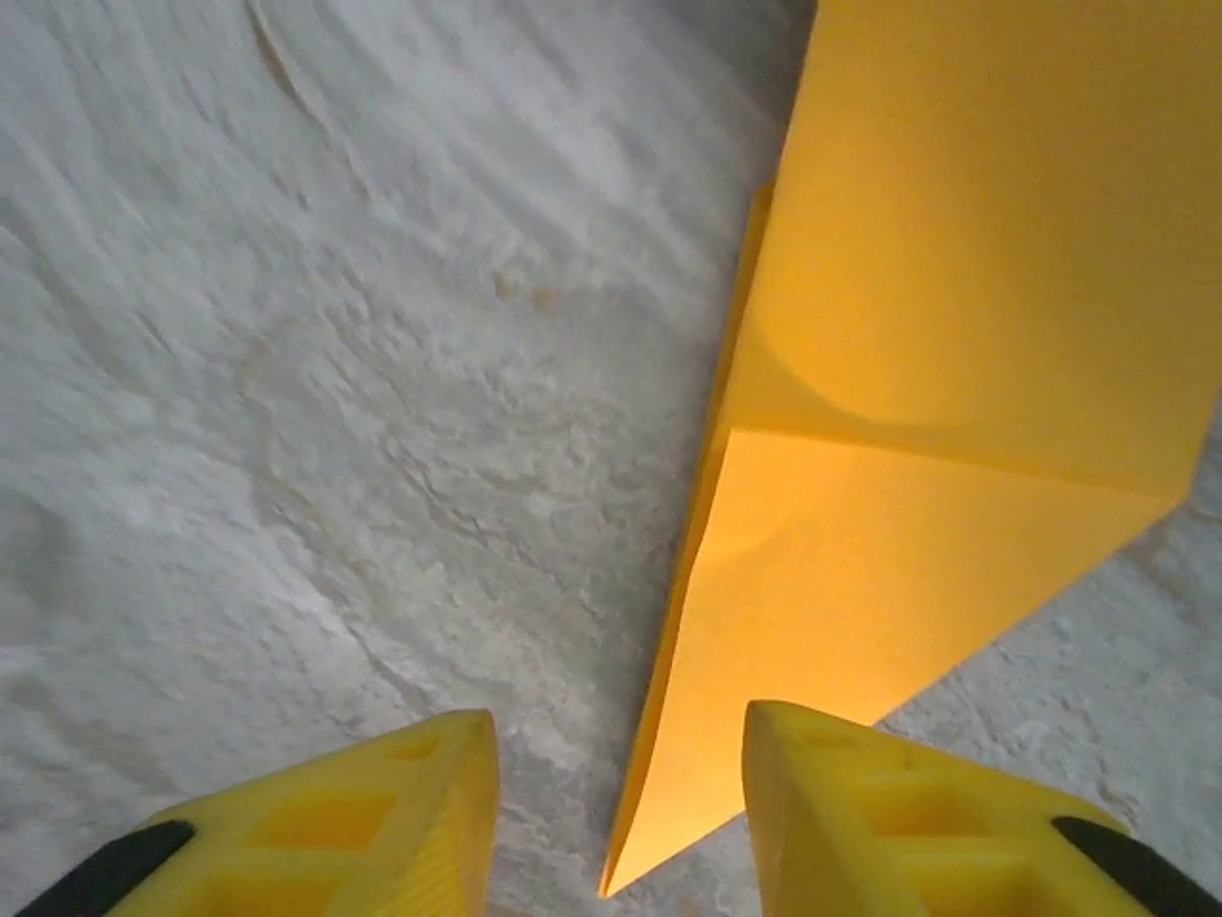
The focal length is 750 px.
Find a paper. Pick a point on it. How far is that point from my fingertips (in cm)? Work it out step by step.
Where the fingertips would meet: pixel (622, 741), depth ≈ 9.3 cm
Paper: pixel (965, 392), depth ≈ 13.8 cm
Ahead = object depth - fingertip depth = 13.8 - 9.3 = 4.5 cm
Right of the fingertips ≈ 6.4 cm
Down from the fingertips ≈ -4.8 cm
Straight-line distance = √(ahead² + right² + down²) = √(4.5² + 6.4² + (-4.8)²) = 9.2 cm
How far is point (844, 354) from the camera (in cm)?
13.7
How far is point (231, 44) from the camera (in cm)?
13.5
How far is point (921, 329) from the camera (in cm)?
13.7
